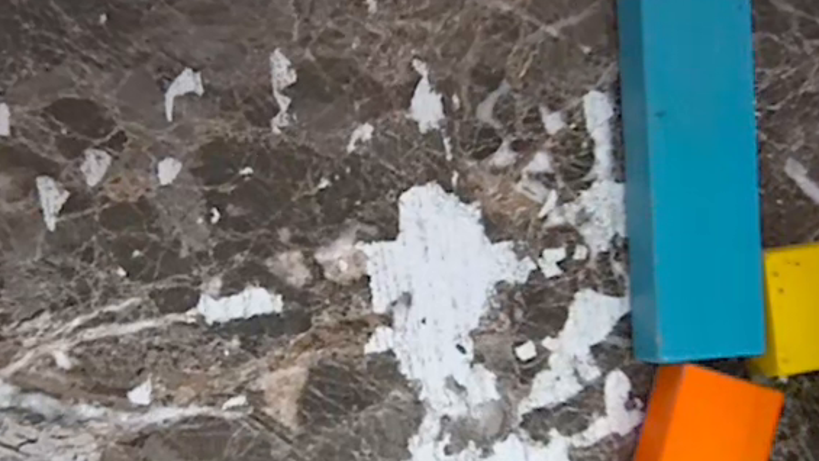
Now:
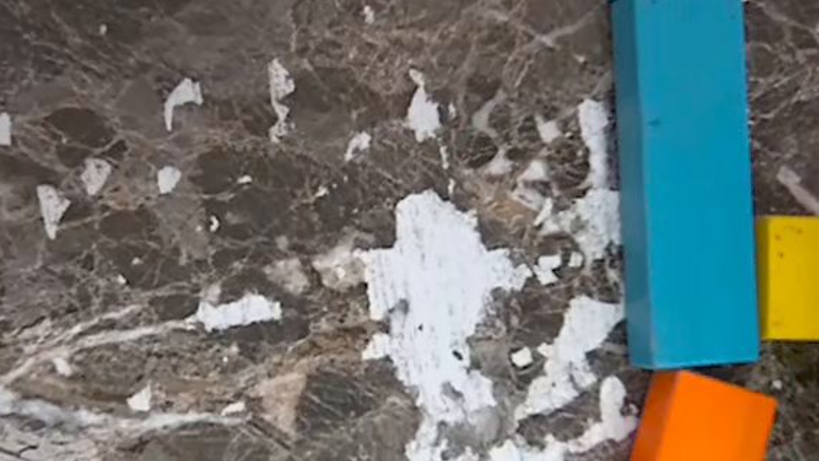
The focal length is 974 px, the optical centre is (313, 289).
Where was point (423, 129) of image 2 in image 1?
[427, 120]
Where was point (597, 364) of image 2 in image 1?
[602, 358]
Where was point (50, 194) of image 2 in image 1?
[49, 186]
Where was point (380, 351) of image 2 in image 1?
[383, 344]
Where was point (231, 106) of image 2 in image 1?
[232, 96]
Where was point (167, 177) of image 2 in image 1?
[168, 169]
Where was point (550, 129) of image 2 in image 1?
[554, 120]
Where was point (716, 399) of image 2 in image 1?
[722, 393]
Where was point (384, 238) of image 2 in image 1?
[387, 230]
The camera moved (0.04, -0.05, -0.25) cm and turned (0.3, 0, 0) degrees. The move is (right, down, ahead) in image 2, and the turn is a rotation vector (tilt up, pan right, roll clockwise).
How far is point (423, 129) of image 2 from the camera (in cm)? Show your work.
Match in image 1: (427, 120)
Lens distortion: small, but non-square pixels can throw off triangulation
Depth ≈ 25.2 cm
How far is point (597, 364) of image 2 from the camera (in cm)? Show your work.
Match in image 1: (602, 358)
Lens distortion: small
With the camera's turn undone = (602, 358) rotated by (-0.3, 0, 0) degrees = (602, 363)
Parallax in x = 602 - 597 = 5 px, too small to triangulate
Depth ≈ 26.0 cm
